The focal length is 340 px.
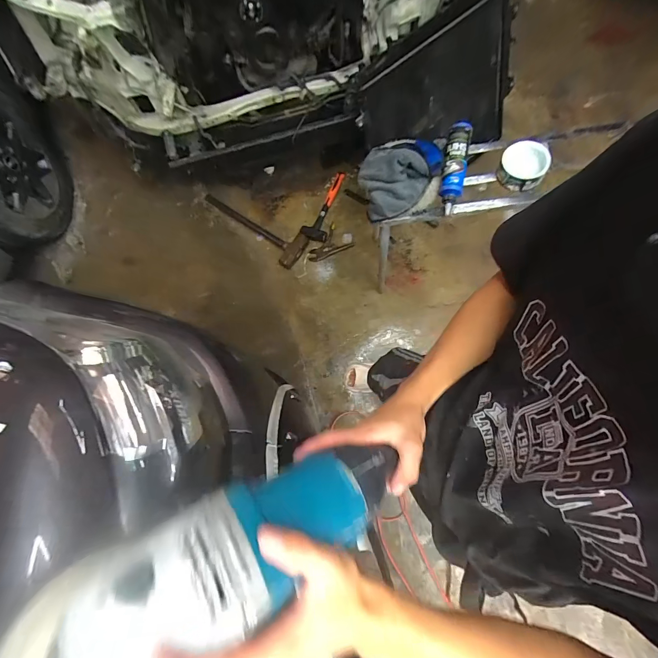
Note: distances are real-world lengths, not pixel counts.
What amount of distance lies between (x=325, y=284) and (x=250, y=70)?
0.893 metres

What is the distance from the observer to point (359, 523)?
300 mm

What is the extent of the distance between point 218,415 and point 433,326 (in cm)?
108.7

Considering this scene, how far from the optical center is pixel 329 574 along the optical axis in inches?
9.47

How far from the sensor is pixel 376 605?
26.2cm

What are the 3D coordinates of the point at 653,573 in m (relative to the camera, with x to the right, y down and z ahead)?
(0.192, 0.145, 0.199)

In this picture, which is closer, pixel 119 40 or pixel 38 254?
pixel 119 40

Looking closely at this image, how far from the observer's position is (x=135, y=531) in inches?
13.69

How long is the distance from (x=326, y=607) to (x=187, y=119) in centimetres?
136.7

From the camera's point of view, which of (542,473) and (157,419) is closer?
(542,473)

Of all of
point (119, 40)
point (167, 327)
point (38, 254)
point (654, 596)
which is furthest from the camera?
point (38, 254)

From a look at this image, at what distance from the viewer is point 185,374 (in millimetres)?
540

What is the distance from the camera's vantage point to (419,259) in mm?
1491

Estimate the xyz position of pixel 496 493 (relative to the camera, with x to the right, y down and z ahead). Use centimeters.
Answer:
(16.7, 16.3, 33.4)

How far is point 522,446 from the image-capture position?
1.097 ft

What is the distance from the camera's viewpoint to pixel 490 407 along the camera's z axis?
39.0cm

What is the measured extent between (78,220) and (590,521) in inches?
82.68

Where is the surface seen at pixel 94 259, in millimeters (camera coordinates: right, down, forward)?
(-1175, -347, 1678)

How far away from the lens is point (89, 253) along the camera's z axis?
165.6 cm

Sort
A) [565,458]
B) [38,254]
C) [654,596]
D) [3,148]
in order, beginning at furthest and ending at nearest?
[38,254] → [3,148] → [565,458] → [654,596]

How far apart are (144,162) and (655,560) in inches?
65.03

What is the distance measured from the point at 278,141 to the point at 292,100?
0.474 ft
